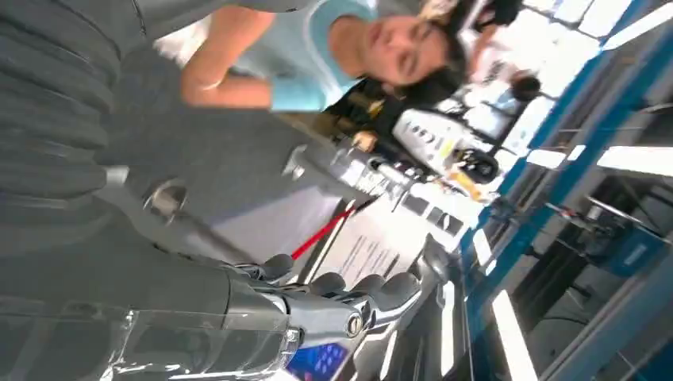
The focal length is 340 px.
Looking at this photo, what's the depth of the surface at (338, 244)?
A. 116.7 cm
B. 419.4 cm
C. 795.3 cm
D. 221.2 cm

C. 795.3 cm

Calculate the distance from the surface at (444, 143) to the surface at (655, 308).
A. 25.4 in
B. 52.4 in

B. 52.4 in

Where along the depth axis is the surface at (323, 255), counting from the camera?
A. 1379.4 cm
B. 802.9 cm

B. 802.9 cm

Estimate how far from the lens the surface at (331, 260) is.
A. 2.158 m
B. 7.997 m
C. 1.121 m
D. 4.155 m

B. 7.997 m

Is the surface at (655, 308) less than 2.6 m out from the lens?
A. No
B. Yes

B. Yes

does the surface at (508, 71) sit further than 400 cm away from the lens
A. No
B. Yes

A. No

